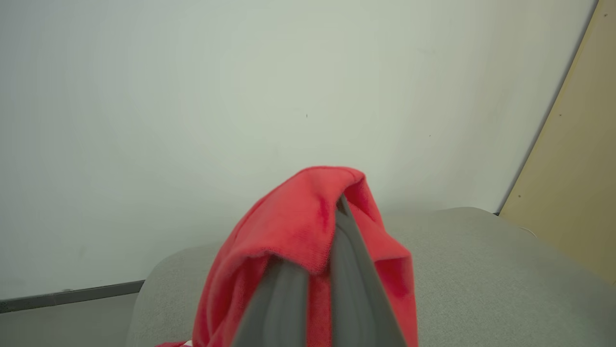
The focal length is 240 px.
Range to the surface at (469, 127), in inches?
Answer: 31.6 inches
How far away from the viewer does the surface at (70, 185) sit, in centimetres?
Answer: 54.8 centimetres
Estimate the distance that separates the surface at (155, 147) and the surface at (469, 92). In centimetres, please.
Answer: 91.4 centimetres
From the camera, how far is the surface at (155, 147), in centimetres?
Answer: 58.6 centimetres
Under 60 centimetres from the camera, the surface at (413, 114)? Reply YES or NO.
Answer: NO
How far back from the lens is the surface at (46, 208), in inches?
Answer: 21.9 inches
